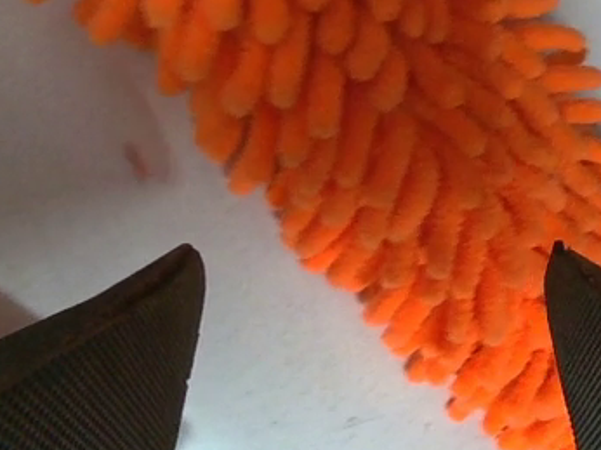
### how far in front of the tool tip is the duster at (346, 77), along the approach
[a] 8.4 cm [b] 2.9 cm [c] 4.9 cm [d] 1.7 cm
b

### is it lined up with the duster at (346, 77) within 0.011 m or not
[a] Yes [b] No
b

